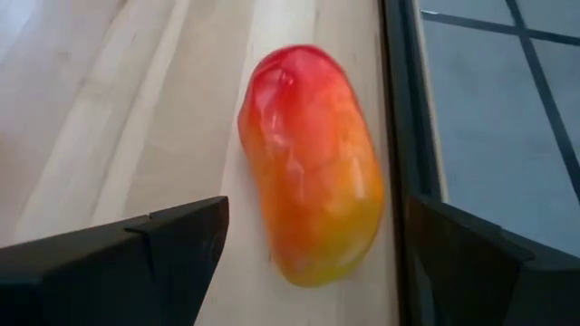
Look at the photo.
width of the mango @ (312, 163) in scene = 5.0 centimetres.
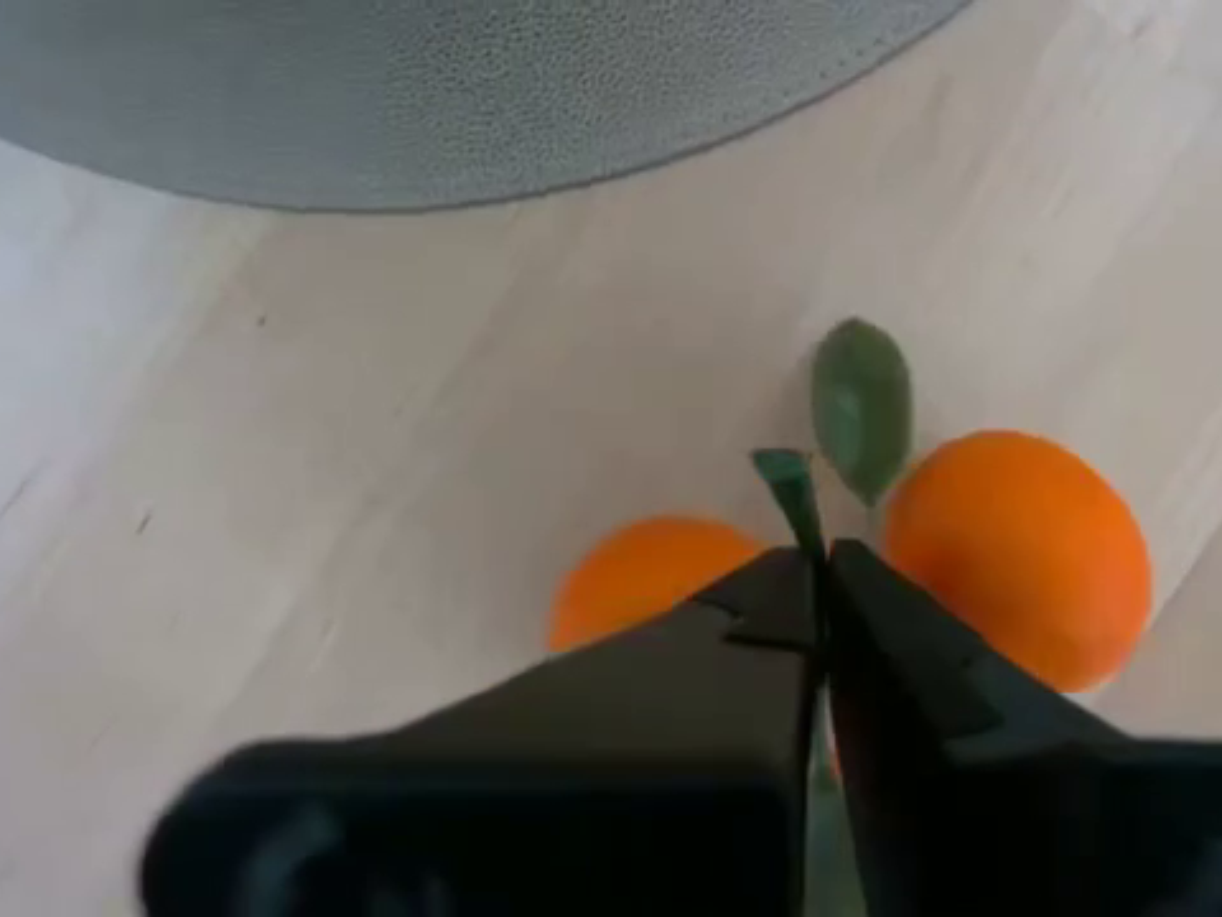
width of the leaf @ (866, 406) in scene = 1.8 centimetres.
